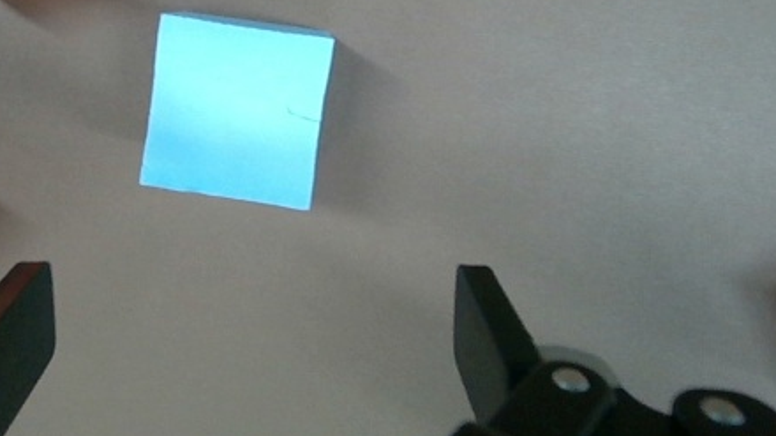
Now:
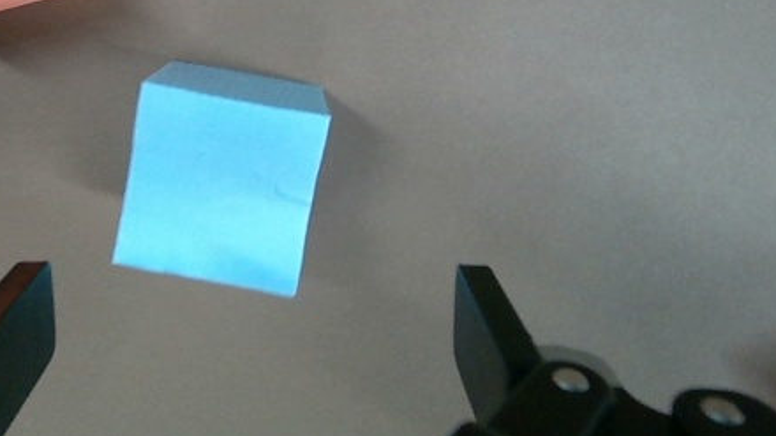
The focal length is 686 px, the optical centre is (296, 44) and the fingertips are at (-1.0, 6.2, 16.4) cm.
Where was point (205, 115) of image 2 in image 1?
[220, 42]
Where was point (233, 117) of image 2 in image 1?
[246, 43]
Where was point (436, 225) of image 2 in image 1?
[440, 156]
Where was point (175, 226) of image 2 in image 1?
[195, 148]
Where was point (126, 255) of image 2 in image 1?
[151, 177]
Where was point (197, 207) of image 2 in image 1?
[215, 129]
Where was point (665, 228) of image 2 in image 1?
[661, 154]
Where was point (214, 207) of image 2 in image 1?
[231, 128]
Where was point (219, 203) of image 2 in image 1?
[235, 125]
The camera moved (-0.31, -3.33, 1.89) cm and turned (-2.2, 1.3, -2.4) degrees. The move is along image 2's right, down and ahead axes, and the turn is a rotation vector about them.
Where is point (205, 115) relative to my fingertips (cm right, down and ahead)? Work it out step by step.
In image 1: (220, 42)
Lens distortion: small
With the camera's turn undone = (220, 42) rotated by (2.2, -1.3, 2.4) degrees = (205, 12)
Shift in y = 12 - 115 = -103 px
Pixels from centre = 12 - 44 = -32 px
Depth = (focal length * move down - pixels from centre * move ahead) / shift = (686 * (-3.33) - (-32) * 1.89) / (-103) = (-2284.38 - (-60.48)) / (-103) = -2223.9 / (-103) = 21.6 cm
Right of the camera = (x - centre x) * depth / focal length = (205 - 296) * 21.6 / 686 = -2.9 cm
Down from the camera = (y - centre y) * depth / focal length = (115 - 44) * 21.6 / 686 = 2.2 cm
Offset = (right, down, depth) - fingertips = (-2.9, 2.2, 21.6) - (-1.0, 6.2, 16.4) = (-1.9, -4.0, 5.2) cm
Between the fingers? no
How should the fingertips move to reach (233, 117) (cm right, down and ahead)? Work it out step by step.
In image 1: (246, 43)
Lens distortion: small
With the camera's turn undone = (246, 43) rotated by (2.2, -1.3, 2.4) degrees = (231, 14)
Shift in y = 14 - 117 = -103 px
Pixels from centre = 14 - 44 = -30 px
Depth = (focal length * move down - pixels from centre * move ahead) / shift = (686 * (-3.33) - (-30) * 1.89) / (-103) = (-2284.38 - (-56.7)) / (-103) = -2227.68 / (-103) = 21.6 cm
Right of the camera = (x - centre x) * depth / focal length = (233 - 296) * 21.6 / 686 = -2.0 cm
Down from the camera = (y - centre y) * depth / focal length = (117 - 44) * 21.6 / 686 = 2.3 cm
Offset = (right, down, depth) - fingertips = (-2.0, 2.3, 21.6) - (-1.0, 6.2, 16.4) = (-1.0, -3.9, 5.2) cm
Between the fingers? no
